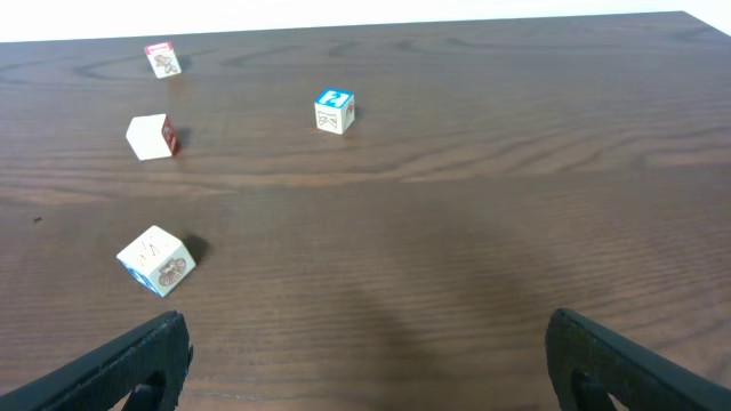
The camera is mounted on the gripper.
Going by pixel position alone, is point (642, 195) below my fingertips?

No.

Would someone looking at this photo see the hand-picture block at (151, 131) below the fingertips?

No.

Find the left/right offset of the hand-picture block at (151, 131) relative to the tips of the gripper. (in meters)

left 0.190

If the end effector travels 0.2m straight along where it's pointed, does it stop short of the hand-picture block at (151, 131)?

Yes.

